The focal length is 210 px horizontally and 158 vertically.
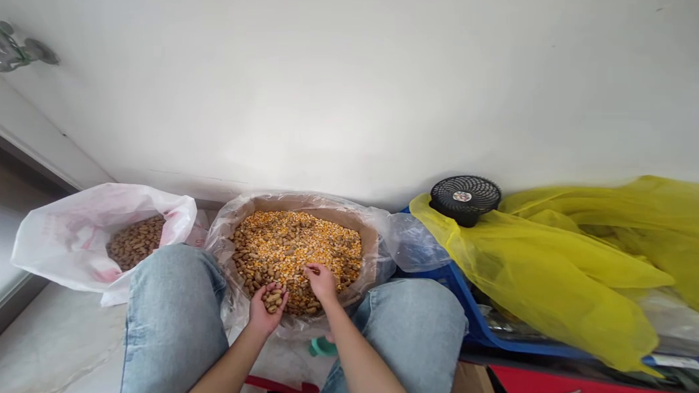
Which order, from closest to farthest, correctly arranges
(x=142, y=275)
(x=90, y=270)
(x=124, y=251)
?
(x=142, y=275) → (x=90, y=270) → (x=124, y=251)

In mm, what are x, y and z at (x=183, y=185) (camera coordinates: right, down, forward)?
(-605, -55, 642)

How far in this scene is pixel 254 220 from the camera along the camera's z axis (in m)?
0.691

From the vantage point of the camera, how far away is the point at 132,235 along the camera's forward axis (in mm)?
562

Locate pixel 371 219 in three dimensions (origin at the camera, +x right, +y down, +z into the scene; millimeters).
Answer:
(58, 91, 677)

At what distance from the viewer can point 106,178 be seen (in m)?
0.546

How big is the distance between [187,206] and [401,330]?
0.615 metres

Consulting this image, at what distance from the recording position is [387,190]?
0.760 m

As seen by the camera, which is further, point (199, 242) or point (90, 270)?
point (199, 242)

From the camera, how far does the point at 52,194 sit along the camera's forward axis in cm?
43.2

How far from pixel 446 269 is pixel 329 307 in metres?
0.309

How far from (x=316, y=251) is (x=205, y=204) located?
0.586 metres

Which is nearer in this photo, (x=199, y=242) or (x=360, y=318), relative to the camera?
(x=360, y=318)

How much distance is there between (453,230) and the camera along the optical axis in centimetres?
57.6

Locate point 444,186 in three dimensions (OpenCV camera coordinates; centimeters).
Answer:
(25.1, -3.7, 69.6)

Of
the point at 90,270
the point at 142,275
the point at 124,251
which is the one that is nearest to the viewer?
the point at 142,275

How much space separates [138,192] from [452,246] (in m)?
0.840

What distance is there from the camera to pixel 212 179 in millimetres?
626

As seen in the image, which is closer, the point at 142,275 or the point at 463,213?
the point at 142,275

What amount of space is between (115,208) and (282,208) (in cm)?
51.9

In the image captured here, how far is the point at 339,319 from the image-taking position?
386mm

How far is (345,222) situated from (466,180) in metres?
0.371

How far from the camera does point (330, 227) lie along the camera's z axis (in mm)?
803
